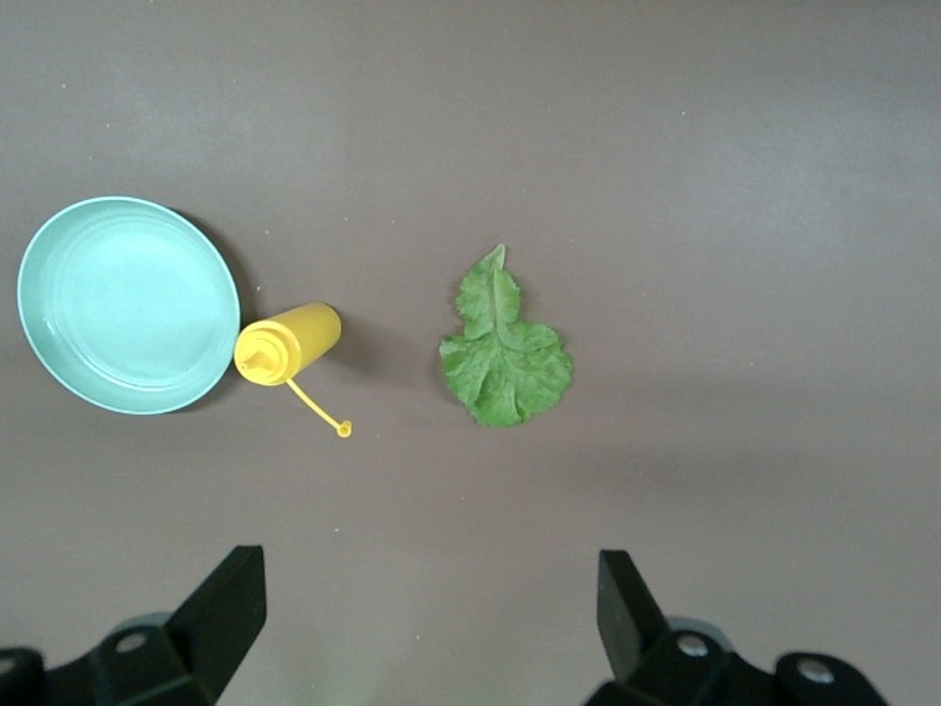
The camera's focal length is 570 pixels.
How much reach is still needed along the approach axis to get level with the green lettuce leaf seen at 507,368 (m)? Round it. 0.38 meters
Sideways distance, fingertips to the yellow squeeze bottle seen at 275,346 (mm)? 124 millimeters left
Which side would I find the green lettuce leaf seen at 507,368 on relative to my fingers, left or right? right
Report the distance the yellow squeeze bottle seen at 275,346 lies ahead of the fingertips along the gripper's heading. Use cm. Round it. 24 centimeters
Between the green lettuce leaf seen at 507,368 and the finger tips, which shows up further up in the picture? the green lettuce leaf seen at 507,368
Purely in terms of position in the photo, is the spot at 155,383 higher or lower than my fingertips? higher
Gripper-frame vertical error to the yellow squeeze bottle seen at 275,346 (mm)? 39 millimeters up
